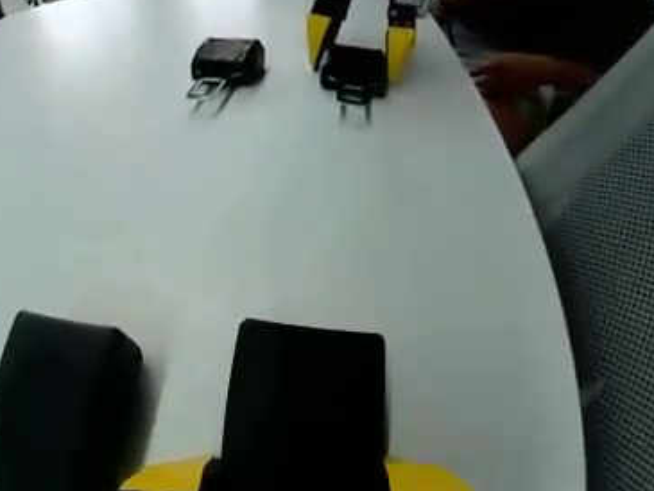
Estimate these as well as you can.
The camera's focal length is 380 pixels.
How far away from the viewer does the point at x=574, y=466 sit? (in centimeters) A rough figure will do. 13 centimeters
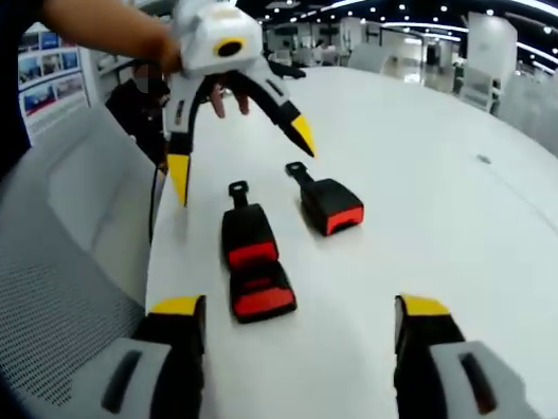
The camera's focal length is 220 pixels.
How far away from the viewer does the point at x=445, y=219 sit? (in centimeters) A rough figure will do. 22 centimeters
